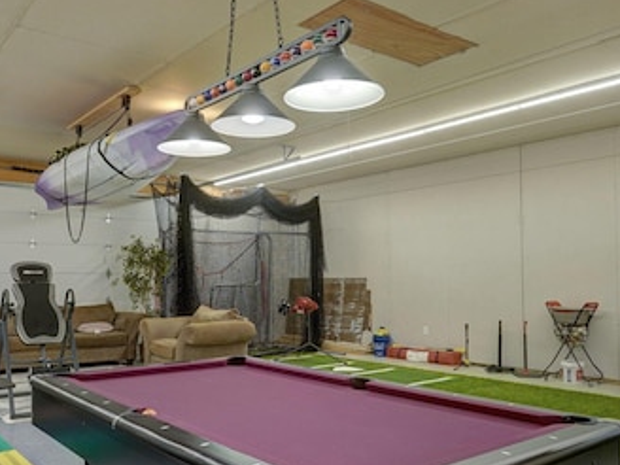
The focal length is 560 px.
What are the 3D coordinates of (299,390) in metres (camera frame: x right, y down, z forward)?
(-0.05, 0.73, 2.52)

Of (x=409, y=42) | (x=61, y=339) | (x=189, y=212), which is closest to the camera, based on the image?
(x=409, y=42)

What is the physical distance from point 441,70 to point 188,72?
2.20 m

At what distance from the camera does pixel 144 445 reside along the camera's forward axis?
161cm

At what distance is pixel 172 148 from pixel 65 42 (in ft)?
5.27

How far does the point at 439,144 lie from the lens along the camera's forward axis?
298 inches

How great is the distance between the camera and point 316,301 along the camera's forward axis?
9568 millimetres

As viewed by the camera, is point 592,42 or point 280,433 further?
point 592,42

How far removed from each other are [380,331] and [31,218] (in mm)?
5728

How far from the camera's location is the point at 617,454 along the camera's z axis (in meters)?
1.68

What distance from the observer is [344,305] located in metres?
9.90

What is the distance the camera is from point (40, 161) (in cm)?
844

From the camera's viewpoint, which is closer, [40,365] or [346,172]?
[40,365]

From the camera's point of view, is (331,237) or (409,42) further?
(331,237)

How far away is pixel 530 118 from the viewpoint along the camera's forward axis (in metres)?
6.45

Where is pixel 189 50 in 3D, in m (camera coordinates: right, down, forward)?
(-0.95, -1.42, 4.45)

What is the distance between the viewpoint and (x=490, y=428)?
1808 millimetres

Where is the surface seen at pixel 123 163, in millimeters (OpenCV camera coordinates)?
(-1734, -624, 5152)

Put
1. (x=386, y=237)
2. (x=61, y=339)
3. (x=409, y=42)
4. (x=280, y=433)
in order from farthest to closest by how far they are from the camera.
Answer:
(x=386, y=237) → (x=61, y=339) → (x=409, y=42) → (x=280, y=433)

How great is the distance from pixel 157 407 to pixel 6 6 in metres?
3.06

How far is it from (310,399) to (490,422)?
2.43 feet

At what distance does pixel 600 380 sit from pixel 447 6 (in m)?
5.05

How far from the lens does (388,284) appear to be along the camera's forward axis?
9273mm
